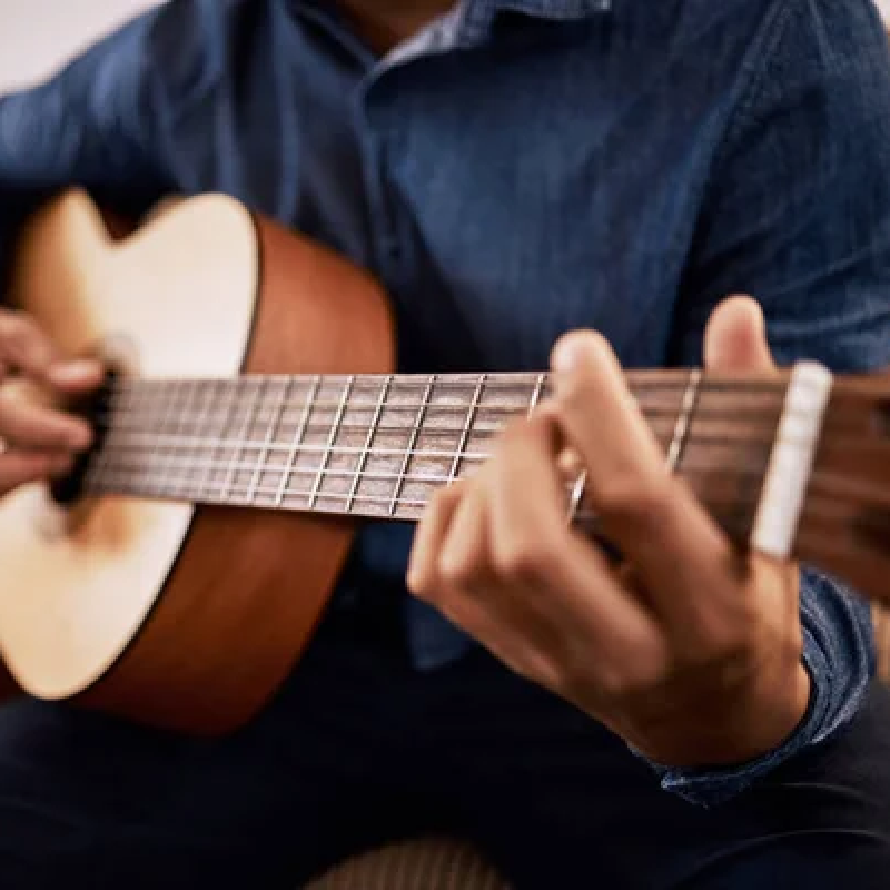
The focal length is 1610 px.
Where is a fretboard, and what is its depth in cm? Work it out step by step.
Position in the image: (399, 439)
Edge pixels: (92, 459), (773, 432)
Size in the image = √((773 − 92)² + (459 − 432)²) = 682 px
Real size ≈ 34.0 cm
Distance from the camera = focal length × real size / size in the image = 1610 × 34.0 / 682 = 80.3 cm
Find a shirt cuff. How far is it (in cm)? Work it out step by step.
Position in the image: (817, 715)
Edge pixels: (706, 806), (851, 595)
Size in the image = √((851 − 706)² + (806 − 595)²) = 256 px
Real size ≈ 11.7 cm
Distance from the camera = focal length × real size / size in the image = 1610 × 11.7 / 256 = 73.6 cm
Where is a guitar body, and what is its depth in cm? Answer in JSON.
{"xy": [125, 552], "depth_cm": 97.1}
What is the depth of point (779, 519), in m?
0.615
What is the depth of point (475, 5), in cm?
92.1
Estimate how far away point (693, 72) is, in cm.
88.9
